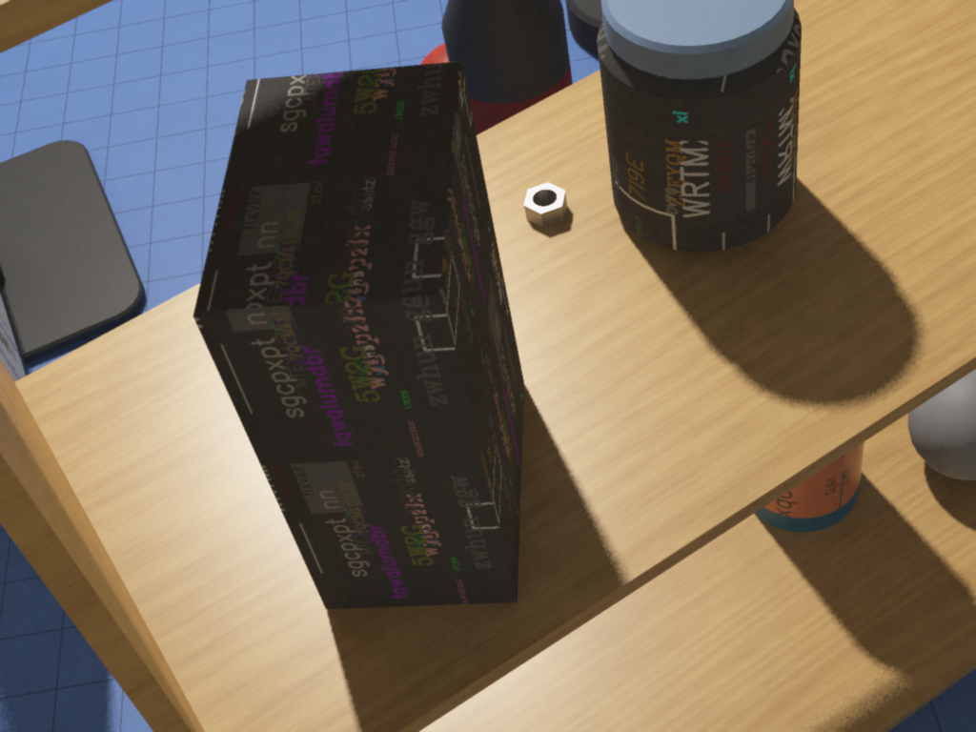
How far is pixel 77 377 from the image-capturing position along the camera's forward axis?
579 mm

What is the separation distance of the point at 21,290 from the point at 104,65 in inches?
10.63

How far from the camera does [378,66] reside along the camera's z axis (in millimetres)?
1164

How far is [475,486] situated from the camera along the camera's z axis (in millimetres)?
430

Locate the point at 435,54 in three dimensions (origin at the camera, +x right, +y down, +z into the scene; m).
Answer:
(-0.039, -0.232, 1.060)

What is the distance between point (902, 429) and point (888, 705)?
18.2cm

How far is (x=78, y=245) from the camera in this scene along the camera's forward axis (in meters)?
1.062

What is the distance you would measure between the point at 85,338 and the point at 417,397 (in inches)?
26.33

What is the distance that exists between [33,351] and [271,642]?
578 millimetres

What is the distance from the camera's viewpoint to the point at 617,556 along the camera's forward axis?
0.490 m

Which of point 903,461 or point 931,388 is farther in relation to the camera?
point 903,461

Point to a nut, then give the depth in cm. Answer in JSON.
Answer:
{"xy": [545, 197], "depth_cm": 60.2}

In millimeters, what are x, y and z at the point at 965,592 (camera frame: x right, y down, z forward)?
(263, 125, 782)

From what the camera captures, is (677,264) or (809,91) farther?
(809,91)

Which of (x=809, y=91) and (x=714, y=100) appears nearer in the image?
(x=714, y=100)

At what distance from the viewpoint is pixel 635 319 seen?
0.556 meters

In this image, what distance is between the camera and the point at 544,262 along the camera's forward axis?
22.95 inches

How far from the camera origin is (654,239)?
571mm
